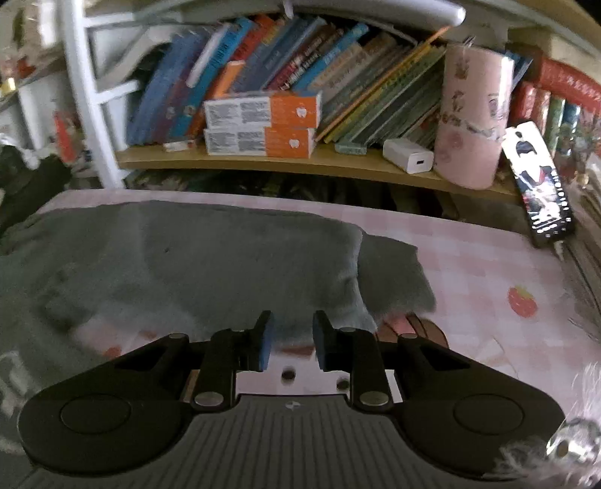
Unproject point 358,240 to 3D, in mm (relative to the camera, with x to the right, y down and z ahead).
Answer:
(57, -8, 231)

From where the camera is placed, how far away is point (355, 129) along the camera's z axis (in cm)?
34.6

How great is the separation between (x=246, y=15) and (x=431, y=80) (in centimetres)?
25.9

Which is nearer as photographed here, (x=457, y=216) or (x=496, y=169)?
(x=496, y=169)

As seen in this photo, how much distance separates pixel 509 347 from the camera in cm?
16.7

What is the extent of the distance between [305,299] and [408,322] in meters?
0.084

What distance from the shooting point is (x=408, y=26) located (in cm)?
23.4

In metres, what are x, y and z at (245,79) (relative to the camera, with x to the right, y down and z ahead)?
(-0.061, -0.237, 0.335)

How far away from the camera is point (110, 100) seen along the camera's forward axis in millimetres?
371

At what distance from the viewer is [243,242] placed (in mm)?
268

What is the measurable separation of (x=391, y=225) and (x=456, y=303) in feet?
0.384

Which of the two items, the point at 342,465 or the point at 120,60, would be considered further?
the point at 120,60

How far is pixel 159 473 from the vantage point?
0.105ft

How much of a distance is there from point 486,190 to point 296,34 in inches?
12.07

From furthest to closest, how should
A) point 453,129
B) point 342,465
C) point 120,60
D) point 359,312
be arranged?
point 120,60 > point 453,129 > point 359,312 > point 342,465

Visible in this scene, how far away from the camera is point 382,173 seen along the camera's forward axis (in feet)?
1.026

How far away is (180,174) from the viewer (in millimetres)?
464

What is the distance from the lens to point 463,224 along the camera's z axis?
0.290m

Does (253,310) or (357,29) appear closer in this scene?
(253,310)

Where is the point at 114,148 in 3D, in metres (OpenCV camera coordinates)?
(-0.338, -0.197, 0.436)

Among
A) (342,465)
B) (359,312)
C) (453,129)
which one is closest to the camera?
(342,465)

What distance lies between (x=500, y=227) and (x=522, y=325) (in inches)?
7.88

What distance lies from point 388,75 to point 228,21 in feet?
0.762
